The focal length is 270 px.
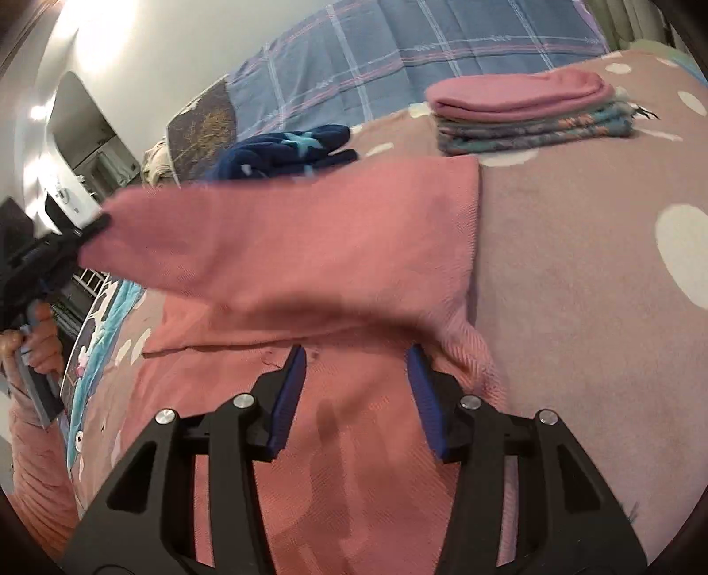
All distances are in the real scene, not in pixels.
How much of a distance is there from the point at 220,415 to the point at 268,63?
1.17 metres

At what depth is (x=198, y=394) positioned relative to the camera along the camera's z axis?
177 millimetres

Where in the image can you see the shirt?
[309,247]

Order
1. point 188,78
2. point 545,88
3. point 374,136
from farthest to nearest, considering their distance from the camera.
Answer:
point 188,78 > point 374,136 > point 545,88

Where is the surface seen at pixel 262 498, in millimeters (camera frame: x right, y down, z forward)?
(-49, 116, 104)

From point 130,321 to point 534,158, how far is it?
30.15 inches

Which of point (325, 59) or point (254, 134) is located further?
point (254, 134)

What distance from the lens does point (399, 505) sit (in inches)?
3.14

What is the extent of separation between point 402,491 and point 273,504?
0.227ft

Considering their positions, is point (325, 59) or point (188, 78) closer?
point (325, 59)

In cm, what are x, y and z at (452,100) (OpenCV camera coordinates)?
(8.1, -14.9, 17.8)

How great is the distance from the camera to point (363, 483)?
9.3 centimetres

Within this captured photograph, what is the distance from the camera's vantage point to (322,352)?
0.15m

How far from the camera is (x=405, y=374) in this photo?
11.7cm

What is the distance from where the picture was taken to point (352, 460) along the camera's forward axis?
0.10 meters

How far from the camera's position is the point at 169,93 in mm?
946

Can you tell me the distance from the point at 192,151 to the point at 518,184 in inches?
52.33

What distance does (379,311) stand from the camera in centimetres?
13.5
